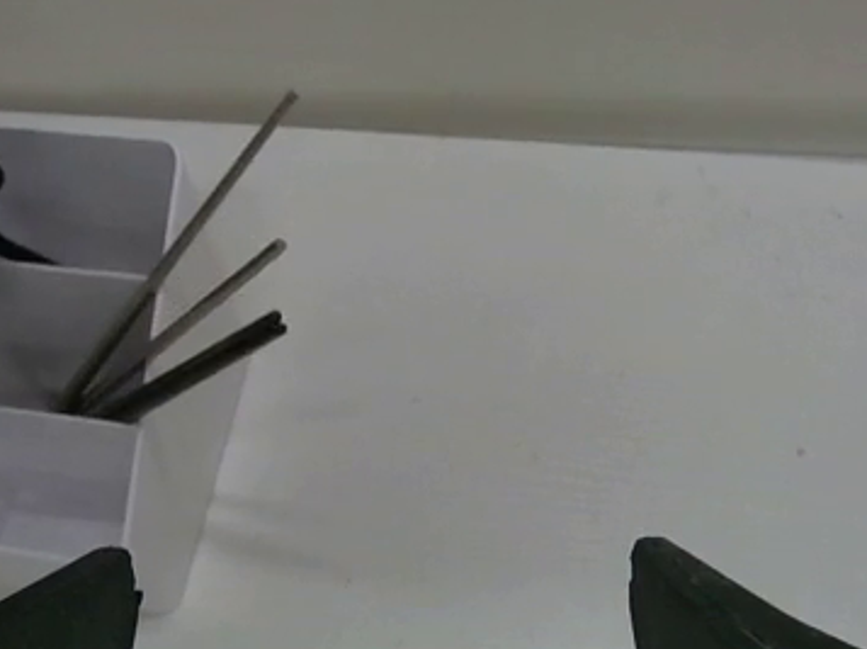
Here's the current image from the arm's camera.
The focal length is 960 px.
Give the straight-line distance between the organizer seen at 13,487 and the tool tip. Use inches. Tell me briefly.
The gap from the gripper tips to the organizer seen at 13,487 is around 12.4 inches.
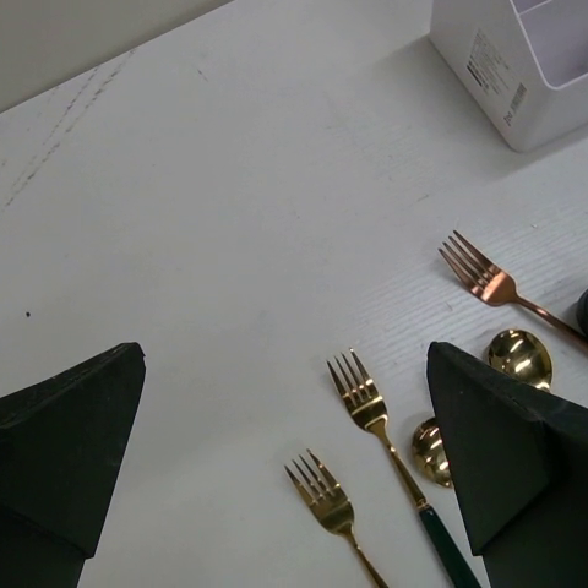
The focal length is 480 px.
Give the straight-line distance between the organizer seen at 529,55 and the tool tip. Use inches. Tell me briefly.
The gap from the gripper tips to the organizer seen at 529,55 is around 10.8 inches.
